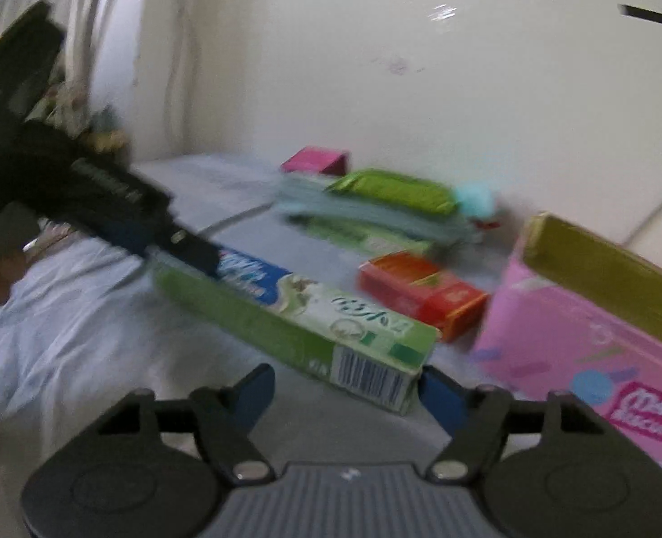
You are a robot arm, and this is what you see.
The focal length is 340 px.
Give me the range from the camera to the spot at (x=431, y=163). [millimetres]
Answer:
495 mm.
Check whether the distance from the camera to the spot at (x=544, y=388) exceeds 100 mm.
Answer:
Yes.
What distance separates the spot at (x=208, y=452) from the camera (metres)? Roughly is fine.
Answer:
0.06 m.
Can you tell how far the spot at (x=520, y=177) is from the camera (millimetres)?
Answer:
414 mm.
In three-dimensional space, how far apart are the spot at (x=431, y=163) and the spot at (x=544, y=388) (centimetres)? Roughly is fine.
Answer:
40 cm.
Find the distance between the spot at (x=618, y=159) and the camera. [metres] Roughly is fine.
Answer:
0.31 m.
